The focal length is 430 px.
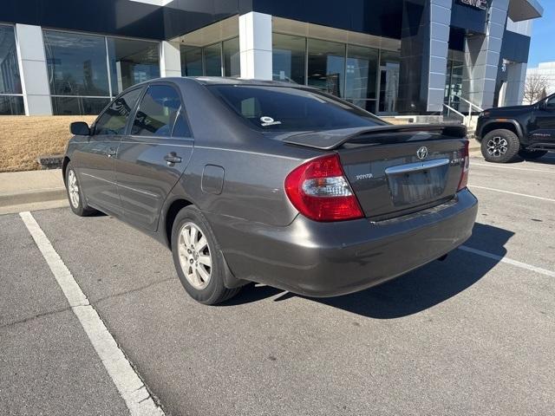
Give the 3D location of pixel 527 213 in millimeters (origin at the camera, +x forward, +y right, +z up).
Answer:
(5840, 3426, -77)

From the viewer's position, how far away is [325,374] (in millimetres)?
2377

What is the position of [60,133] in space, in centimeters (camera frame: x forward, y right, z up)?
(983, -501, 173)

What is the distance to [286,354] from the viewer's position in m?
2.56

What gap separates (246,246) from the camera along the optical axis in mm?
2592

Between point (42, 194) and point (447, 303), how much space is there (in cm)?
595

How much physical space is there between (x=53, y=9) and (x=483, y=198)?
13808mm

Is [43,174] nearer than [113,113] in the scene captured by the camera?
No

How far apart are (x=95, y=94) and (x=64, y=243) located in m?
12.4

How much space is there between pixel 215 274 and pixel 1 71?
14419mm

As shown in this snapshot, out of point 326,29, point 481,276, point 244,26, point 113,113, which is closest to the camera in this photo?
point 481,276

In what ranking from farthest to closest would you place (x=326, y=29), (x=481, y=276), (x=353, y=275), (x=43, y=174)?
(x=326, y=29) → (x=43, y=174) → (x=481, y=276) → (x=353, y=275)

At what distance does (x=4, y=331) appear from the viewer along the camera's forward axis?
2.80 m

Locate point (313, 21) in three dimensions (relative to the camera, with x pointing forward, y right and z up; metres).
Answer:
(14.24, 1.20, 6.24)

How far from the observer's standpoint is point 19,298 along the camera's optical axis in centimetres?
328

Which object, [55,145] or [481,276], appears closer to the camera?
[481,276]

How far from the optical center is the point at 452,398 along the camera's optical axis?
218cm

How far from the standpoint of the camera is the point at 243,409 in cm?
211

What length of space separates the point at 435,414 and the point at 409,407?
0.12 meters

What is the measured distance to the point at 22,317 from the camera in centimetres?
299

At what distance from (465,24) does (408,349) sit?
1996cm

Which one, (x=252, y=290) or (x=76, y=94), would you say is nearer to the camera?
(x=252, y=290)

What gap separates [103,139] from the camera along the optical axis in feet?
14.5
